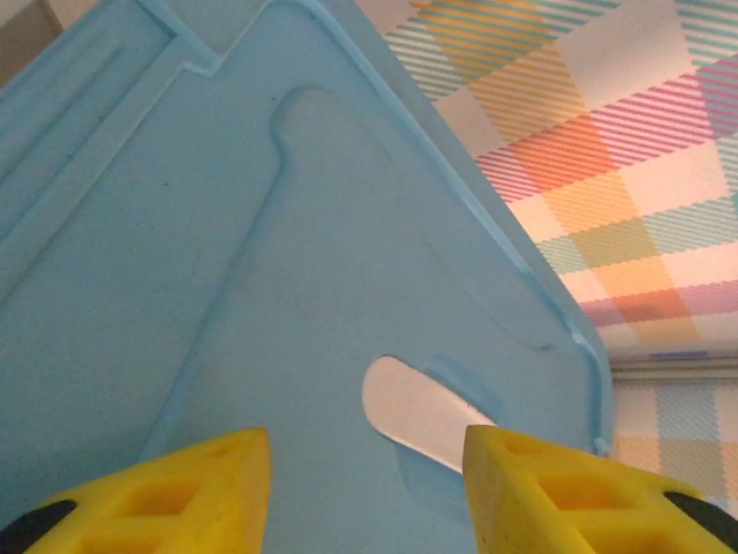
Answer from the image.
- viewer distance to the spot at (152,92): 10 centimetres
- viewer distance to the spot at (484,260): 20 centimetres
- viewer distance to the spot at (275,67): 13 centimetres
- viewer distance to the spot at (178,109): 11 centimetres
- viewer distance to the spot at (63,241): 8 centimetres
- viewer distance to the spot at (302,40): 14 centimetres
